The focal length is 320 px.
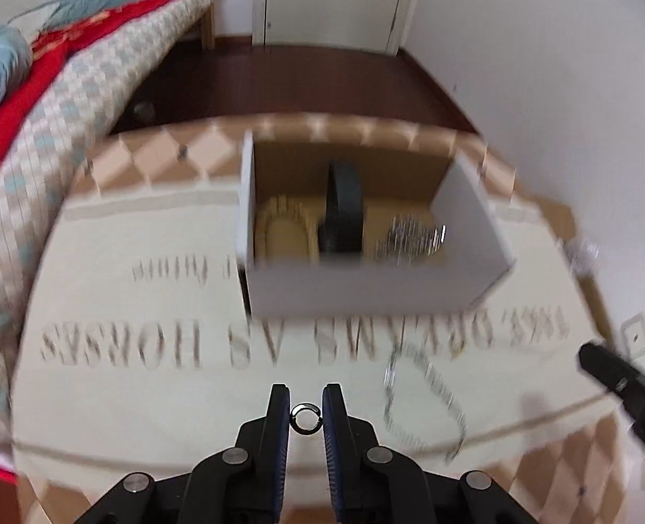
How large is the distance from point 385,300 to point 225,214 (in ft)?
0.510

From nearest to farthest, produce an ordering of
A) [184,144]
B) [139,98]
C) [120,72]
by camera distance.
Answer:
[184,144] < [120,72] < [139,98]

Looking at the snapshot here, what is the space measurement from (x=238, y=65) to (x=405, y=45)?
3.678 feet

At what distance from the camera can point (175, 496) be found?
0.052 metres

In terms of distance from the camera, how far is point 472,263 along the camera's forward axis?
242 mm

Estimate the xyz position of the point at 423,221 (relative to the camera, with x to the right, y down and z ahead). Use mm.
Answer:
(97, -41, 300)

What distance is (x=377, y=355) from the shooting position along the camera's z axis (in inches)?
8.65

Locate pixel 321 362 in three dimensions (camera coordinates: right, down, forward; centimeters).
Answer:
(0.0, 6.8, 21.1)

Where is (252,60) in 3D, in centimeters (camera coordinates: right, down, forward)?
(-36.5, -115.2, 153.0)

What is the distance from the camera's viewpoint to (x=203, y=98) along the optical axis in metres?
1.227

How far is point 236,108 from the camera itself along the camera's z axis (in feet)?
3.892

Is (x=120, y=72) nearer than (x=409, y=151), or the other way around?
(x=409, y=151)

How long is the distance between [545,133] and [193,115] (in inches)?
50.90

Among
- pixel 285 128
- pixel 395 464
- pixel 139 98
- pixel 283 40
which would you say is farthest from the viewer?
pixel 283 40

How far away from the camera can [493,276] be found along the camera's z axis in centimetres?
20.1

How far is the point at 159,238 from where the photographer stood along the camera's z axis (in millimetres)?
250

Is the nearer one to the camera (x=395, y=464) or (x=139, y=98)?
(x=395, y=464)

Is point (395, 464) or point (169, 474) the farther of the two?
point (169, 474)

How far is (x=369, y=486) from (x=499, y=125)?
4.518ft

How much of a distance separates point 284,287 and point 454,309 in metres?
0.141

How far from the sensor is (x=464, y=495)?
52 millimetres

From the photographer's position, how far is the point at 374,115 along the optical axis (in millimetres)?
1280

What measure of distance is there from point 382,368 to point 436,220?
16.1cm
